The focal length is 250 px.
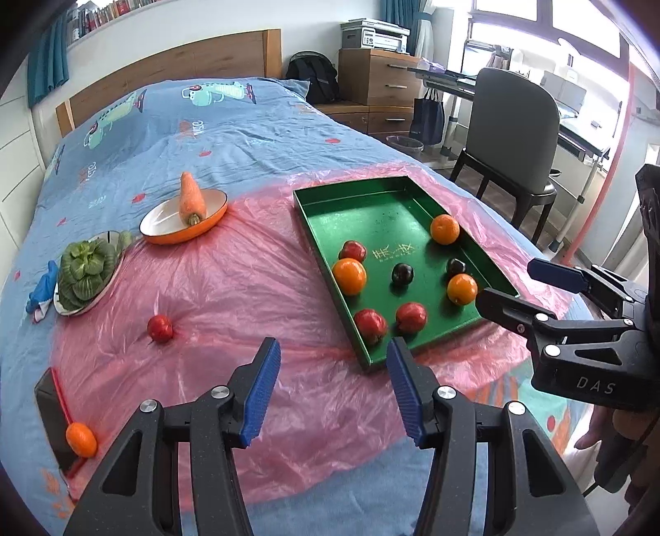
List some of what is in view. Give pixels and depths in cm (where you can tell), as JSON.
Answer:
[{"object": "carrot", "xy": [190, 198], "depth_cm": 36.7}, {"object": "small orange", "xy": [81, 440]}, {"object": "blue glove", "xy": [41, 288]}, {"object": "green tray", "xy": [412, 202], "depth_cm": 42.8}]

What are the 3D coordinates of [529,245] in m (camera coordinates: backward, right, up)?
(-0.373, 0.379, 0.063)

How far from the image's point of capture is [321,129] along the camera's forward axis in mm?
731

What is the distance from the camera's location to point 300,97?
3.628 ft

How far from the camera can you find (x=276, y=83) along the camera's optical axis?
1103 millimetres

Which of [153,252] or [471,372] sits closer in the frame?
[471,372]

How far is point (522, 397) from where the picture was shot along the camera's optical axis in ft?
0.66

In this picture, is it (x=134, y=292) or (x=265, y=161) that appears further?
(x=265, y=161)

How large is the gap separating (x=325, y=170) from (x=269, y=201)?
0.17 m

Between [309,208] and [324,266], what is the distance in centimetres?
15.4

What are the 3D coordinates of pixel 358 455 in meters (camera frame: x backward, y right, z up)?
(-0.175, 0.023, -0.150)

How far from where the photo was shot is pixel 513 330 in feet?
0.36

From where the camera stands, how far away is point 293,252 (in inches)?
13.08

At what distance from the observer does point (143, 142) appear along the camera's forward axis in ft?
2.22

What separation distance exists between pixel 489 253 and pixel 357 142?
19.84 inches

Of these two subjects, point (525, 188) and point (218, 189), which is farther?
point (525, 188)

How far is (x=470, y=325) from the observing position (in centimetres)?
24.1
